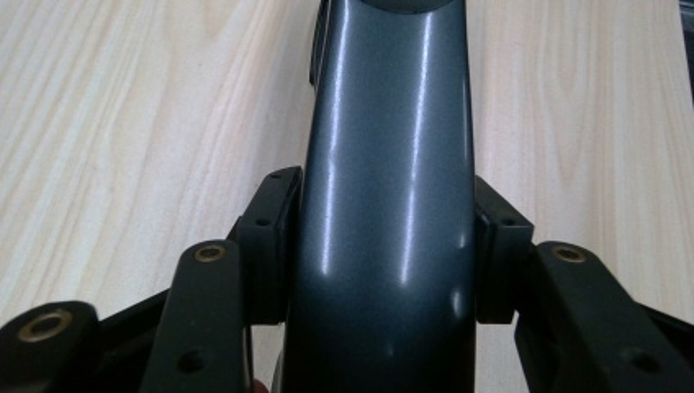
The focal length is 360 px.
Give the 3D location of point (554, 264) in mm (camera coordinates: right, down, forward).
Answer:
(40, 13, 69)

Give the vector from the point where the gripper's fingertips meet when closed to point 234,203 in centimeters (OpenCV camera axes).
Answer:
(-5.7, -0.4, 3.6)

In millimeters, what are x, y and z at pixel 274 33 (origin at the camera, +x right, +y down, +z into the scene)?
(-36, -81, 176)

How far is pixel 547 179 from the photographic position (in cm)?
16.0

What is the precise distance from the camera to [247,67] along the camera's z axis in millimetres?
170

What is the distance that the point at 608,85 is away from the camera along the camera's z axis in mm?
177

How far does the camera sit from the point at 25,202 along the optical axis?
0.146 m

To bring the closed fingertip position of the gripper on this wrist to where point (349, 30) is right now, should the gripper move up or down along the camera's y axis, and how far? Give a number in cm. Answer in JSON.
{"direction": "up", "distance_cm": 5.1}

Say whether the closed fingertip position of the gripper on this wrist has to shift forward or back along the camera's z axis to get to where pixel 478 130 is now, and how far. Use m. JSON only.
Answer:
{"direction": "forward", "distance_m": 0.052}

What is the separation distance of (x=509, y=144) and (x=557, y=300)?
0.118 metres

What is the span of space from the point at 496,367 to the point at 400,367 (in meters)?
0.081

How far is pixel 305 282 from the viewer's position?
0.262 feet

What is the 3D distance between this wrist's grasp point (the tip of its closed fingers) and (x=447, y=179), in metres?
0.034

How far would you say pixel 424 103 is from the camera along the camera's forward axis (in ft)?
0.289

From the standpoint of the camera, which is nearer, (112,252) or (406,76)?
(406,76)

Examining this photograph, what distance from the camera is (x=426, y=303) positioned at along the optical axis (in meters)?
0.077

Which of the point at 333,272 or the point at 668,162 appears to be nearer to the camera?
the point at 333,272

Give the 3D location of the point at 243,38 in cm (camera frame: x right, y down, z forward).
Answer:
(-5.1, -7.8, 17.5)

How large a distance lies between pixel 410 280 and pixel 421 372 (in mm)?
19

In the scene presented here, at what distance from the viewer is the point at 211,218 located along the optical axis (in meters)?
0.147

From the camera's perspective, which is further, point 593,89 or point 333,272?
point 593,89

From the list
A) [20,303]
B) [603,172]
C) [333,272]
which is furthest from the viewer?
[603,172]

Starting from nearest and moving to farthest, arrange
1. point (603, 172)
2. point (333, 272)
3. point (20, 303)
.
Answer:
point (333, 272)
point (20, 303)
point (603, 172)

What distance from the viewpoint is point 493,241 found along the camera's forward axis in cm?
8.0

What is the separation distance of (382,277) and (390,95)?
0.044m

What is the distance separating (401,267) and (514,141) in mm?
116

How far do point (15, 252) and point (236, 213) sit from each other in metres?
0.087
